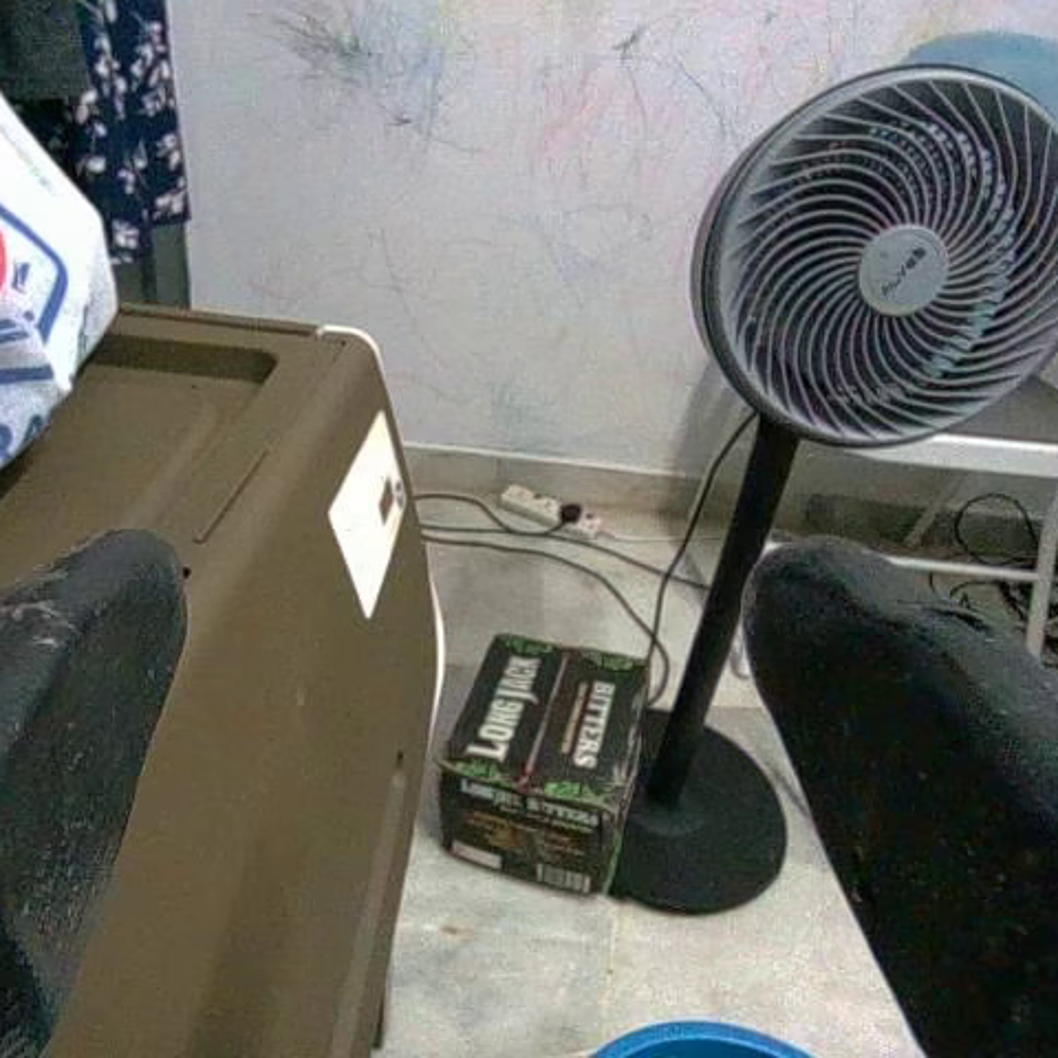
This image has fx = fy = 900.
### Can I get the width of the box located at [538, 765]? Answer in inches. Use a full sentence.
The box located at [538, 765] is approximately 7.4 inches in width.

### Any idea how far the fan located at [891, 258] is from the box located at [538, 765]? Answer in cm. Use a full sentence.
The fan located at [891, 258] and the box located at [538, 765] sit about 55.8 centimetres from each other.

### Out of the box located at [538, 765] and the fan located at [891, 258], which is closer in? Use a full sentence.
Of the fan located at [891, 258] and the box located at [538, 765], the one nearer the lens is the fan.

